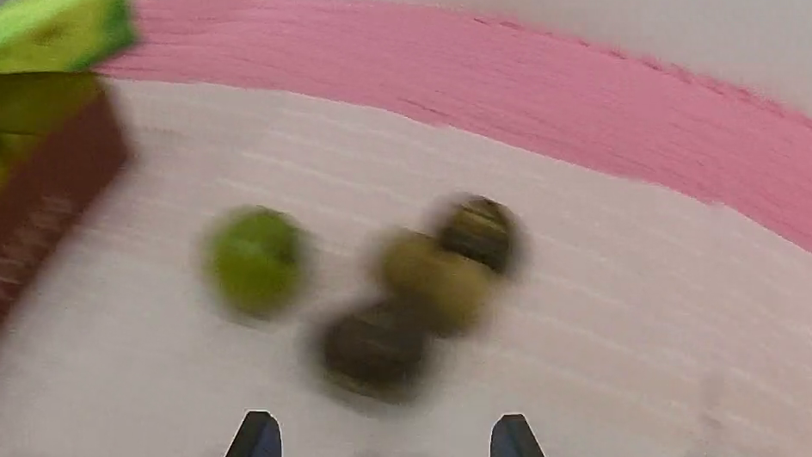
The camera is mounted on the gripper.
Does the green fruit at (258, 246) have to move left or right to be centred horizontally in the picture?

Right.

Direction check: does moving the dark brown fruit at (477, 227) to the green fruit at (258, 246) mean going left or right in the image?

Left.

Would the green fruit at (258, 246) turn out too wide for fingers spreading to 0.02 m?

Yep.

